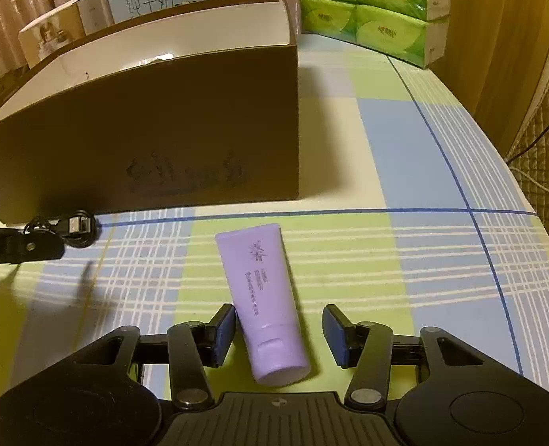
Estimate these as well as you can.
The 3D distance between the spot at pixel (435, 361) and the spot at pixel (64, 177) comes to 257 mm.
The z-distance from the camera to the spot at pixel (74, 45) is 297 mm.
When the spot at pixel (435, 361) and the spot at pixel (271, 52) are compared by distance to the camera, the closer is the spot at pixel (435, 361).
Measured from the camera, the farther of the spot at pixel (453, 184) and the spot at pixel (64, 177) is the spot at pixel (453, 184).
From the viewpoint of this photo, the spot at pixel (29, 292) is 186 mm away.
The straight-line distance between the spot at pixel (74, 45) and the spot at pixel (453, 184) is 504 mm.
